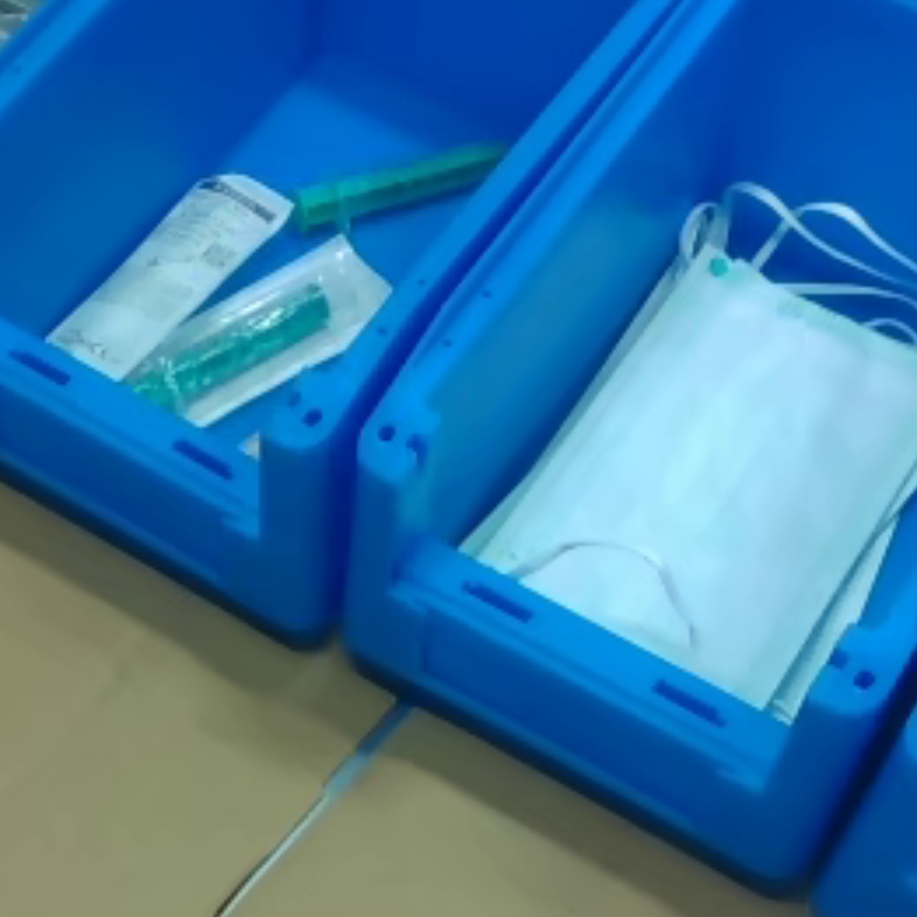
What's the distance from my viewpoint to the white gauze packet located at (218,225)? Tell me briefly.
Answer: 72.3 centimetres.
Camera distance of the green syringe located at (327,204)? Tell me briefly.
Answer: It's about 73.0 centimetres away.
